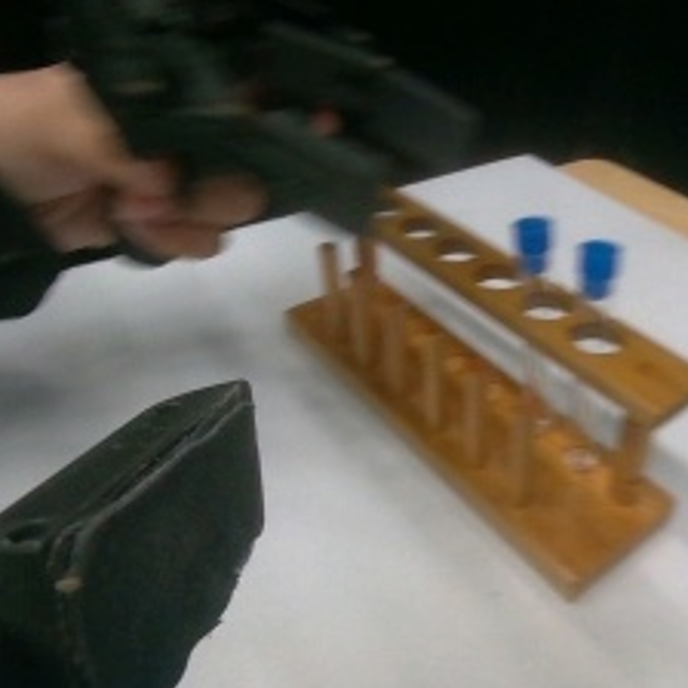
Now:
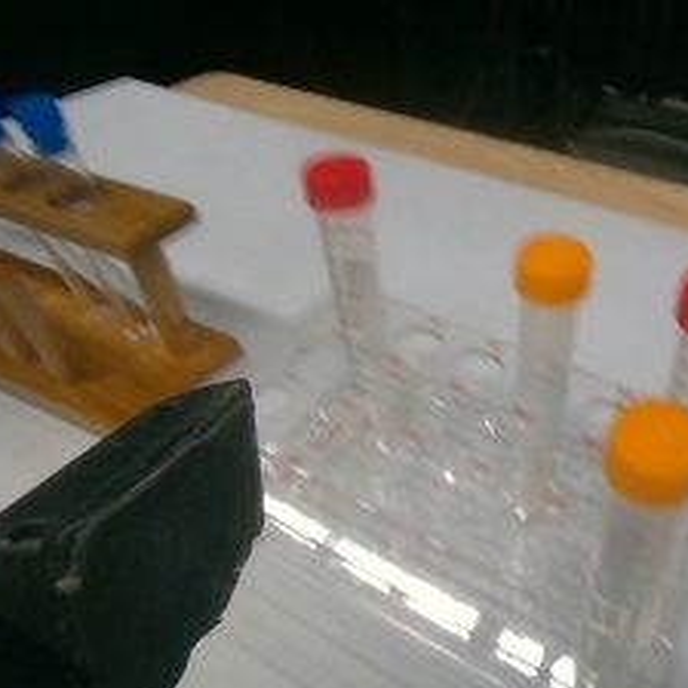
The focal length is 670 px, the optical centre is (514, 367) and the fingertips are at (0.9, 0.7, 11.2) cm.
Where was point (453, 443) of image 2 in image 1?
out of view
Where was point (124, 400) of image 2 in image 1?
[571, 543]
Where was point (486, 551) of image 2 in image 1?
out of view
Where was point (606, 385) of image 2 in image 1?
out of view
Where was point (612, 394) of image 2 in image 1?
out of view
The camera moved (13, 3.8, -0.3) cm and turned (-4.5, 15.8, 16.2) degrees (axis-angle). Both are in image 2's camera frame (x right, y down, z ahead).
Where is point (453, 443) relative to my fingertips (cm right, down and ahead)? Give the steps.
Same point in image 1: out of view, so can't triangulate
Estimated depth ≈ 19.8 cm
Right of the camera = (x - centre x) · depth / focal length = (453 - 514) · 19.8 / 670 = -1.8 cm
Down from the camera = (y - centre y) · depth / focal length = (443 - 367) · 19.8 / 670 = 2.2 cm
From the fingertips = (right, down, depth) - fingertips = (-1.8, 2.2, 19.8) - (0.9, 0.7, 11.2) = (-2.7, 1.5, 8.6) cm
If I closed now, would that point be between the fingertips? no
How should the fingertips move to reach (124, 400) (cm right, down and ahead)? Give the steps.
Same point in image 1: (571, 543)
Lens distortion: small
Without the rotation = (571, 543) rotated by (4.5, -15.8, -16.2) degrees = (427, 492)
Disparity in x = 427 - 124 = 303 px
Pixels from centre = 427 - 514 = -87 px
Depth = (focal length · move right - pixels from centre · move ahead) / disparity = (670 · 13 - (-87) · (-0.3)) / 303 = (8710 - 26.1) / 303 = 8683.9 / 303 = 28.7 cm
Right of the camera ≈ -16.9 cm
Down from the camera ≈ 1.4 cm
From the fingertips = (right, down, depth) - fingertips = (-16.9, 1.4, 28.7) - (0.9, 0.7, 11.2) = (-17.8, 0.7, 17.5) cm
If I closed now, would that point be between the fingertips? no
